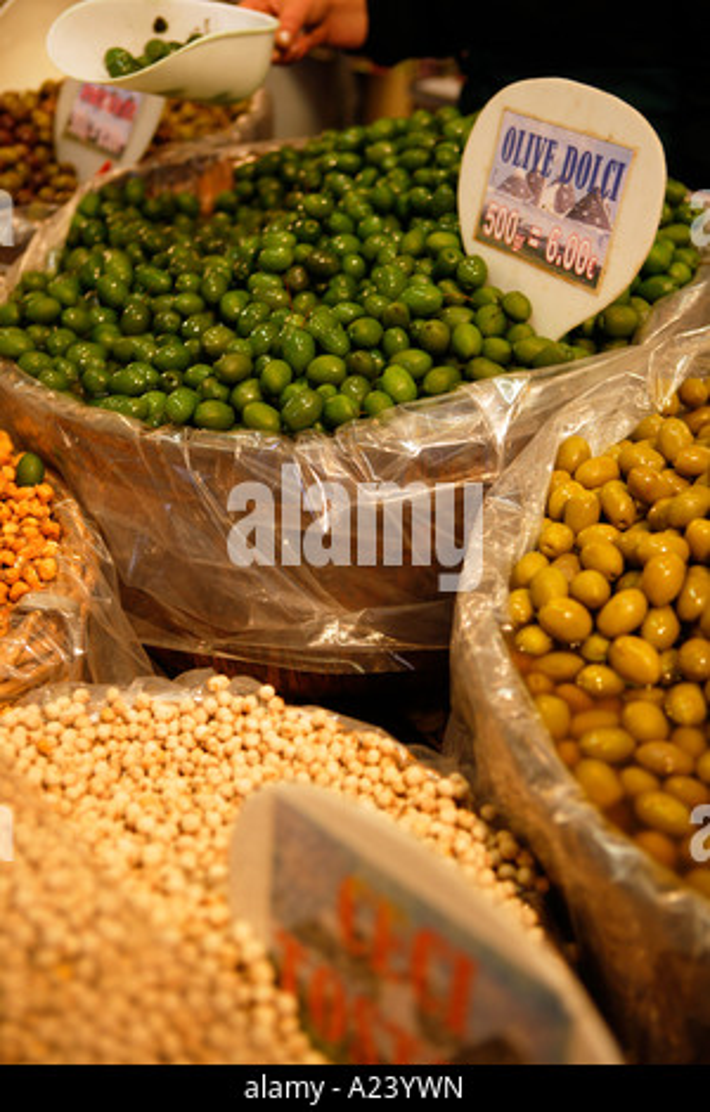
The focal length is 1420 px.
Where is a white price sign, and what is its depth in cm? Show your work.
Position in the image: (562, 197)
Edges: (552, 79), (569, 327)
Apparent size = sqrt((569 - 552)^2 + (327 - 79)^2) = 249 px
Actual size ≈ 13.6 cm
Distance = focal length * actual size / apparent size = 1420 * 13.6 / 249 = 77.6 cm
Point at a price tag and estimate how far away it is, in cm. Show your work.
Position in the image: (398, 942)
Edges: (237, 834), (616, 1061)
Apparent size = sqrt((616 - 237)^2 + (1061 - 834)^2) = 442 px
Actual size ≈ 16.0 cm
Distance = focal length * actual size / apparent size = 1420 * 16.0 / 442 = 51.4 cm
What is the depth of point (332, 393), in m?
0.749
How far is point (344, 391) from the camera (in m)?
0.752
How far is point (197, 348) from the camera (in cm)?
79.3
